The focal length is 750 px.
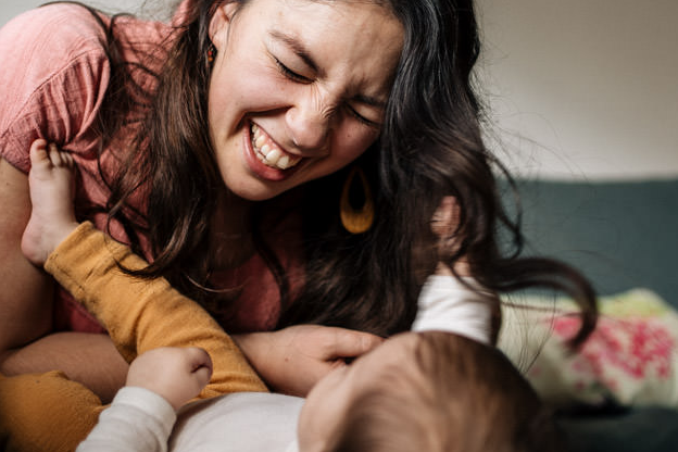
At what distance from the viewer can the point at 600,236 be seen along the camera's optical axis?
1.85 m

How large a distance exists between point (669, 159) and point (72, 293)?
6.93 ft

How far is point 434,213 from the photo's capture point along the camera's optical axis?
33.1 inches

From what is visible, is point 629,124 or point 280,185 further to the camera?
point 629,124

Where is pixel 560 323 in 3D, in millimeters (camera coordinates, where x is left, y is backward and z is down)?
(-423, -1437, 186)

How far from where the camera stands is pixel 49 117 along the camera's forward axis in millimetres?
818

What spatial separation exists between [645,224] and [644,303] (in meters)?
0.33

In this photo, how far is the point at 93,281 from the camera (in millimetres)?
764

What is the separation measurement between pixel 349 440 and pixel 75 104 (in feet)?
1.71

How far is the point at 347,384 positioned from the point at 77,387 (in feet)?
1.03

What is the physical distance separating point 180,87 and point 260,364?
0.33 m

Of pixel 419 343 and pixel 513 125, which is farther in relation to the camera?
pixel 513 125

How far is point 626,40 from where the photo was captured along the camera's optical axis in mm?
2346

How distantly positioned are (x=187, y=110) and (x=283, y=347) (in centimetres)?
29

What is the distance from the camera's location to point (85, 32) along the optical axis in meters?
0.86

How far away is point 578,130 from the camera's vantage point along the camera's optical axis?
227 cm

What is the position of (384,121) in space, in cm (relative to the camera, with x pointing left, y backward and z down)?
(-5, -82, -12)

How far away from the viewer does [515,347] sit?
52.8 inches

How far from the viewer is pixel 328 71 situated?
0.76 m

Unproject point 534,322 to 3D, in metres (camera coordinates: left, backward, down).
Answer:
(-0.37, -1.43, 0.18)

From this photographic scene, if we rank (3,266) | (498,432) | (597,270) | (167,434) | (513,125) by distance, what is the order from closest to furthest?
(498,432) < (167,434) < (3,266) < (597,270) < (513,125)

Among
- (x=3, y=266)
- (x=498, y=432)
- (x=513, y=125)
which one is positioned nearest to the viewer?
(x=498, y=432)

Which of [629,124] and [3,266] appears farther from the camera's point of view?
[629,124]
